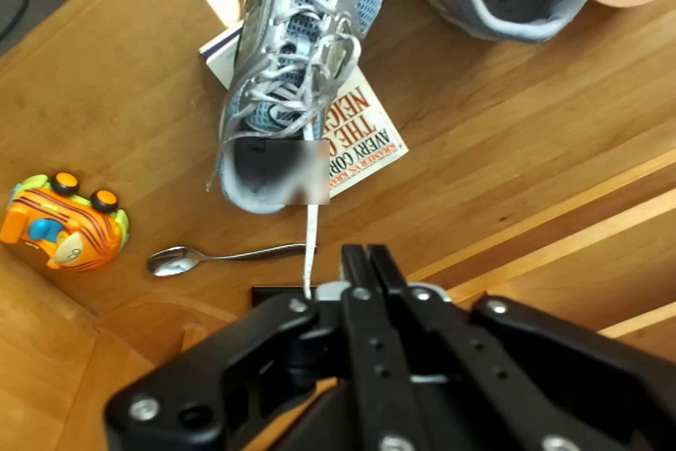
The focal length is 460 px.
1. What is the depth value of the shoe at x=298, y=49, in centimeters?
30.4 cm.
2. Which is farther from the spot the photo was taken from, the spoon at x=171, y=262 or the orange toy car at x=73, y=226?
The spoon.
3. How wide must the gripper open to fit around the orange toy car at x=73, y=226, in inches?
3.2 in.
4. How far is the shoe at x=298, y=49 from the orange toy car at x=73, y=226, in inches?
11.9 in.
